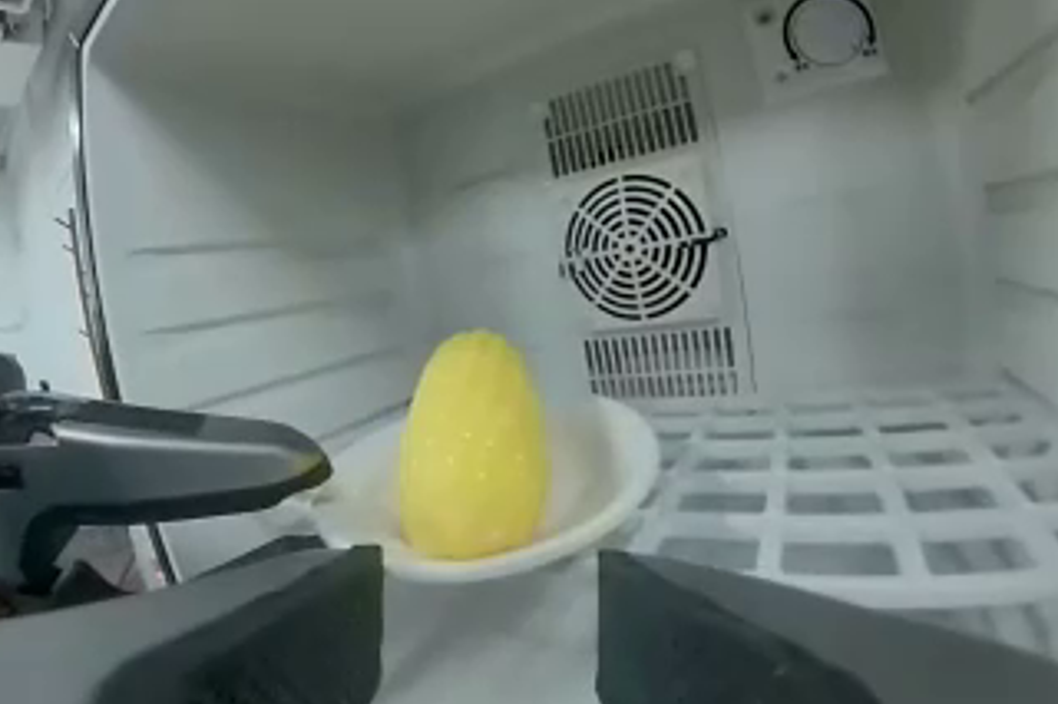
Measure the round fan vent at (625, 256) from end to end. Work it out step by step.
Real size ≈ 8.1 cm
Opposite edges: (585, 297), (685, 196)
Size in pixels = √((685 − 585)² + (297 − 196)²) = 142 px
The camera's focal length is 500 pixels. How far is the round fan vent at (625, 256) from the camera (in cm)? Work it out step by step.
Distance from the camera = focal length × real size / size in pixels = 500 × 8.1 / 142 = 28.5 cm
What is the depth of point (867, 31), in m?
0.194
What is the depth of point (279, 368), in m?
0.274
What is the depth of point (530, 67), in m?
0.294
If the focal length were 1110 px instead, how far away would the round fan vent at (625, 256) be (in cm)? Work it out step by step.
Distance from the camera = focal length × real size / size in pixels = 1110 × 8.1 / 142 = 63.3 cm
